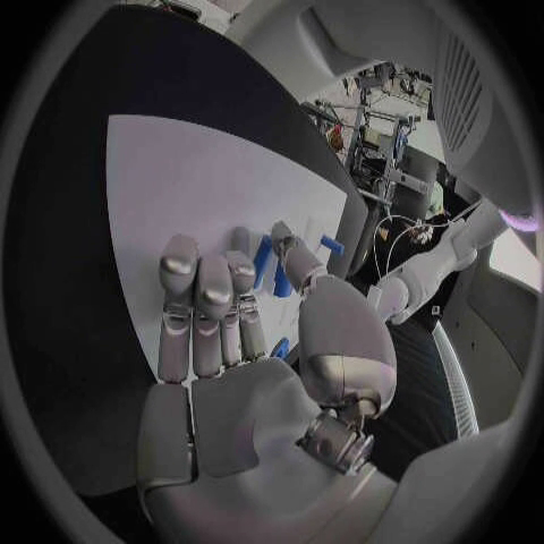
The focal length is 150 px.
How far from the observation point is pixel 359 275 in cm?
235.4

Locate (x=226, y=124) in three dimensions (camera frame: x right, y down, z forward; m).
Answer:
(-0.031, -0.086, 0.089)

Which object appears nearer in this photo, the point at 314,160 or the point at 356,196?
the point at 314,160

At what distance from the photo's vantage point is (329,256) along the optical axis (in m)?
0.34

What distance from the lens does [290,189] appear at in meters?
0.16

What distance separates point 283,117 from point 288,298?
21.3 cm

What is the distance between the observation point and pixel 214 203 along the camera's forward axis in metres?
0.11

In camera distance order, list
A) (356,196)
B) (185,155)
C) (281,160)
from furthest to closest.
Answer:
(356,196) → (281,160) → (185,155)

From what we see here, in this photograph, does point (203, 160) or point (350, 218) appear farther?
point (350, 218)

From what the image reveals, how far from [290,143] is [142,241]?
0.504 ft

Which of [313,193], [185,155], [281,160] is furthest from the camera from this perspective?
[313,193]

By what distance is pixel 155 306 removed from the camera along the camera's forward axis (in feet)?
0.34

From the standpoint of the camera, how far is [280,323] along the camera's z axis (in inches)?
11.03

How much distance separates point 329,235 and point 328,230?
1.3 cm

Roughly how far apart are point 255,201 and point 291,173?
0.06 meters

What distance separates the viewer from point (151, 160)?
0.215ft

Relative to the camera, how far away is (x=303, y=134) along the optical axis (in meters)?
0.14

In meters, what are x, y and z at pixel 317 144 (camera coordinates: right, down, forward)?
(0.065, -0.134, 0.168)

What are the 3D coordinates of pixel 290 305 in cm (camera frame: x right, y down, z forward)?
(4.2, 5.1, 27.9)

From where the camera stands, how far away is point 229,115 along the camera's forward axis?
3.45 inches

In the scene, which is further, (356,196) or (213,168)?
(356,196)

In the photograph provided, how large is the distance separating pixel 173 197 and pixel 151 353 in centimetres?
11.4

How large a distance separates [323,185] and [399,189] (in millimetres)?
1154
